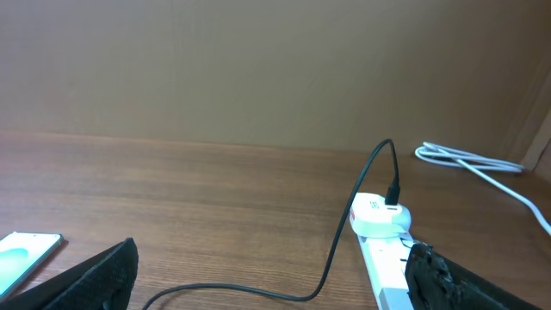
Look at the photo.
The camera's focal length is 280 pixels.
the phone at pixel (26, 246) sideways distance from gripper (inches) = left 11
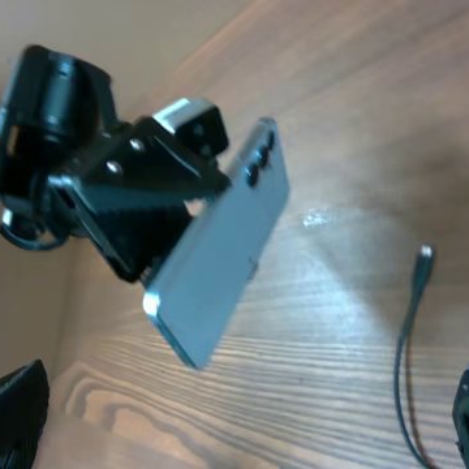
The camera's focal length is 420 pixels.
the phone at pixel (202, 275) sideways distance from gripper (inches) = left 1
